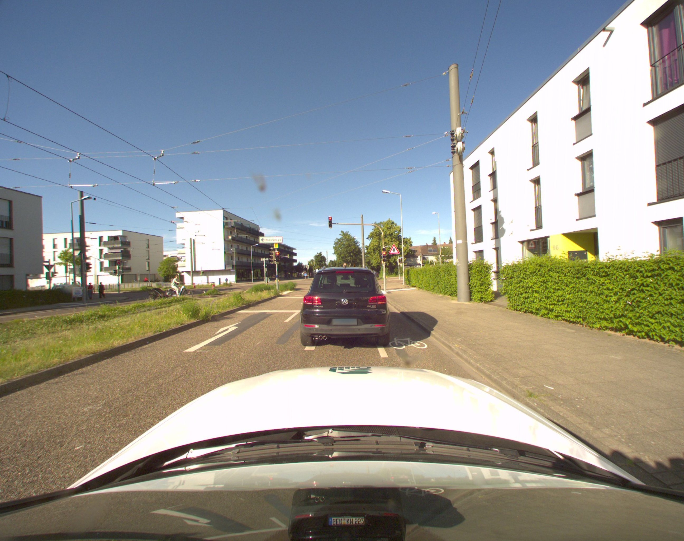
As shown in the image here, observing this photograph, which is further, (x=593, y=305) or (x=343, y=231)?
(x=343, y=231)

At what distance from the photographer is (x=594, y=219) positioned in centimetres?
898

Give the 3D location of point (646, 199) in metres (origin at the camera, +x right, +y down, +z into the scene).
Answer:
(8.69, -1.99, 7.41)

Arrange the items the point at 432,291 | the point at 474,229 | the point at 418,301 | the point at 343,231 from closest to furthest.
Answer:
the point at 418,301
the point at 432,291
the point at 474,229
the point at 343,231

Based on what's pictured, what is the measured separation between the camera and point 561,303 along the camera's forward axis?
6471 millimetres

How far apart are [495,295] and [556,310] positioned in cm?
513

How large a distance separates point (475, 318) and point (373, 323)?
4.01 m

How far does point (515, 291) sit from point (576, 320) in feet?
6.00

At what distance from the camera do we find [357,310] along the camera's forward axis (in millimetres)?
4755

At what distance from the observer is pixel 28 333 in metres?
7.87

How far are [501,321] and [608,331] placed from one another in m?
1.94

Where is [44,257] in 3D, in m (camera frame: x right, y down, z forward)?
(-26.27, -0.94, 22.22)

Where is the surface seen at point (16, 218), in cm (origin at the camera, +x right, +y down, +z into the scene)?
(-2627, -398, 2034)

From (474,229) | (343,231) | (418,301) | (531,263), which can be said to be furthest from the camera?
(343,231)

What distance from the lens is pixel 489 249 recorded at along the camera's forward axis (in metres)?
15.6

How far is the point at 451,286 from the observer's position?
12.9m

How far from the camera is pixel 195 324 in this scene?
7565 mm

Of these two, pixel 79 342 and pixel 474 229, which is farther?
pixel 474 229

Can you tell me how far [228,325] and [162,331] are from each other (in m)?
1.56

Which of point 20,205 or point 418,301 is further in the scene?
point 20,205

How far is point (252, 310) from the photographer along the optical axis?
10651mm

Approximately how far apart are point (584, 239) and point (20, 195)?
124ft

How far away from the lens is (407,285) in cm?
2220
